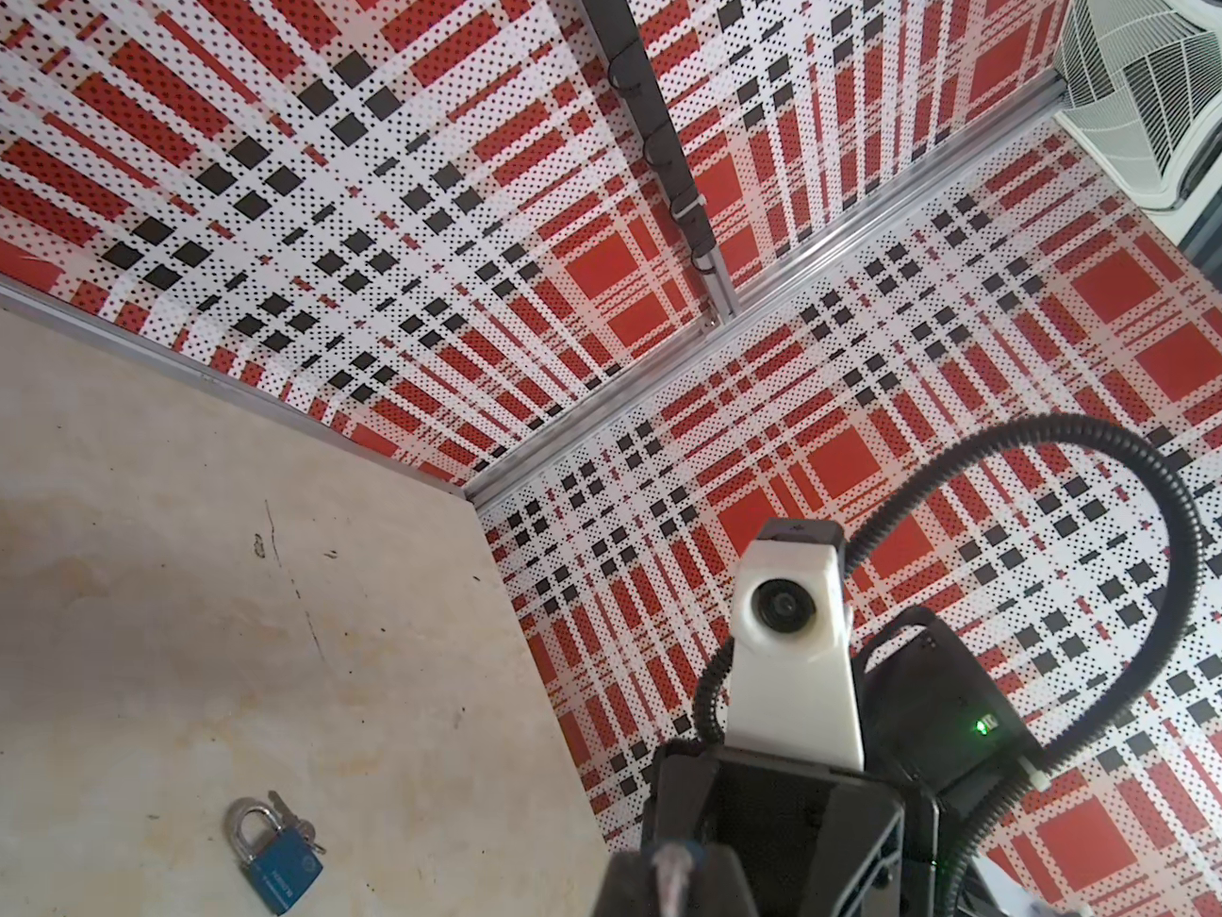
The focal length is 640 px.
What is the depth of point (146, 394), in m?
0.496
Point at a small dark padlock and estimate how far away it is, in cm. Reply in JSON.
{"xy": [283, 868], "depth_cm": 38.8}
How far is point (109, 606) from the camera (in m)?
0.389
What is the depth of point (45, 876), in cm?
30.0
